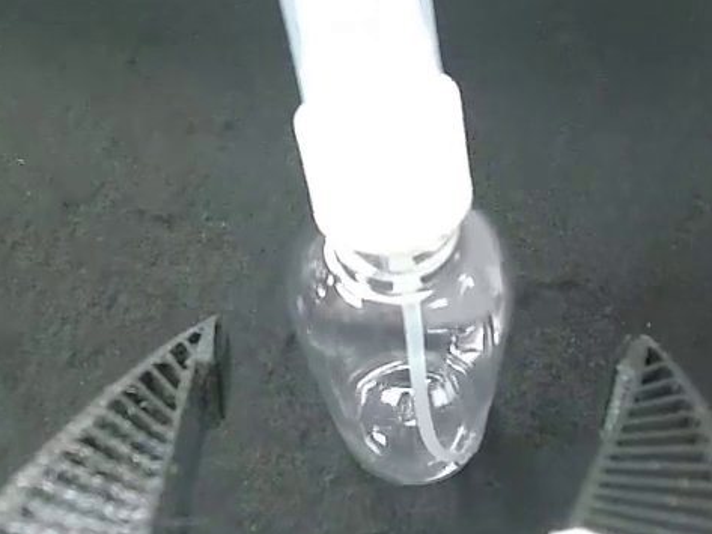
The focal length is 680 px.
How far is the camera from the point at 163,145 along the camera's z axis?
263 mm

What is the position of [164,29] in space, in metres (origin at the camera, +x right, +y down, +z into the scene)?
(-0.085, -0.106, 0.296)

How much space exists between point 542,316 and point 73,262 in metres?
0.161

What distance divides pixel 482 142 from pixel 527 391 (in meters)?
0.094

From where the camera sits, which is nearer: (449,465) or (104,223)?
(449,465)

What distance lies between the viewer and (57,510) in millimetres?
79

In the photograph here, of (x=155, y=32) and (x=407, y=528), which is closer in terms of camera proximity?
(x=407, y=528)

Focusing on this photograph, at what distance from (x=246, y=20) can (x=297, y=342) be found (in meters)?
0.156

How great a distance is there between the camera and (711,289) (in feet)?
0.708

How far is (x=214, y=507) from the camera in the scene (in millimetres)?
193

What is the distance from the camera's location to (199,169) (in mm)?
256

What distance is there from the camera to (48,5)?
31.5 cm

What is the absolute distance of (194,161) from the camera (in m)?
0.258

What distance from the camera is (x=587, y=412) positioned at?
0.199 m

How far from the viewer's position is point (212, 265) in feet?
0.765

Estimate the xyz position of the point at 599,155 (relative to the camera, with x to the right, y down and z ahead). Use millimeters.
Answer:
(83, -38, 242)

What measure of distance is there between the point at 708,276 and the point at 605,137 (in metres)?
0.059

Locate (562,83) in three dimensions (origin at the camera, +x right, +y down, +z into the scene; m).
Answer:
(0.076, -0.068, 0.259)

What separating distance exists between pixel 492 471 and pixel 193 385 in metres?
0.112

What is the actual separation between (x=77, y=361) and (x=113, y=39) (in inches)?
6.12
